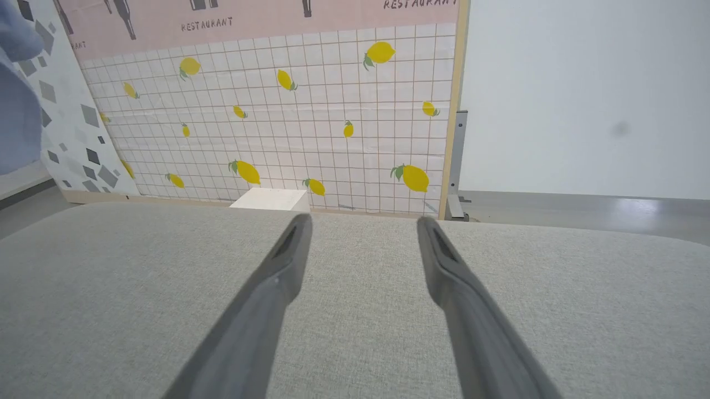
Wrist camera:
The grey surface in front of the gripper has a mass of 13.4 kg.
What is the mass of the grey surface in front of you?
13.4 kg

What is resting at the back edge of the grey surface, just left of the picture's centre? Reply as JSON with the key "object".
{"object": "white box-like block"}

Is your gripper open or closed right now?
My gripper is open, with a wide gap between its two fingers.

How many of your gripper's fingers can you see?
Two fingers

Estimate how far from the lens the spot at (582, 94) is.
0.805 m

